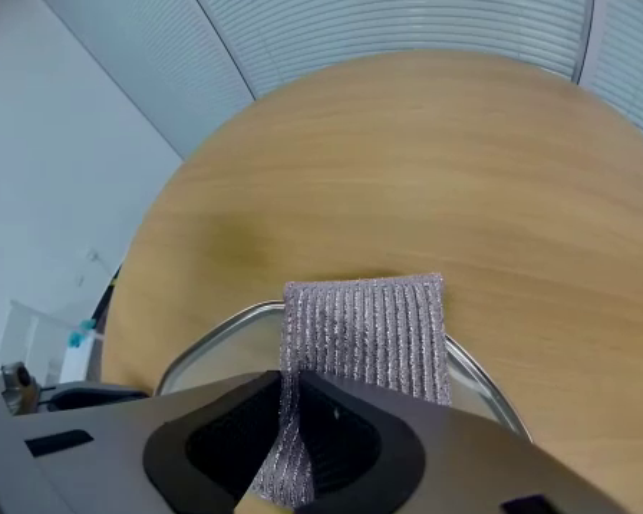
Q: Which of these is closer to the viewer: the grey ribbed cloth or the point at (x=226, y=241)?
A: grey ribbed cloth
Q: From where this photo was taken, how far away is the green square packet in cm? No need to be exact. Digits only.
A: no green square packet in view
